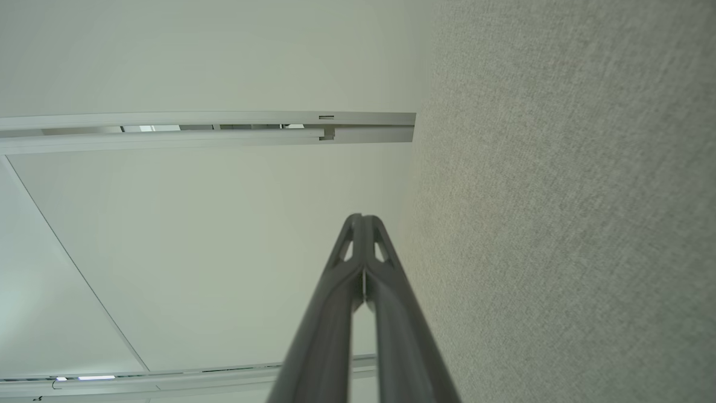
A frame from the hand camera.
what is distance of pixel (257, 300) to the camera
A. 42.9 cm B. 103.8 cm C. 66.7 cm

C. 66.7 cm

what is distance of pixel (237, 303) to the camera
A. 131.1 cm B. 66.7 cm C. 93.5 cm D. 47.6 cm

B. 66.7 cm

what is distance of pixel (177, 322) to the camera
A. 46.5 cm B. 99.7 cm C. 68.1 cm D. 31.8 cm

C. 68.1 cm

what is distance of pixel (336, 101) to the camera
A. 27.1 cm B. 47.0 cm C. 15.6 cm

B. 47.0 cm

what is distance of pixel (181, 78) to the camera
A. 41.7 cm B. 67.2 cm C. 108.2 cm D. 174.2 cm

A. 41.7 cm

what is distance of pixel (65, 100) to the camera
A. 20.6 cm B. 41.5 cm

B. 41.5 cm

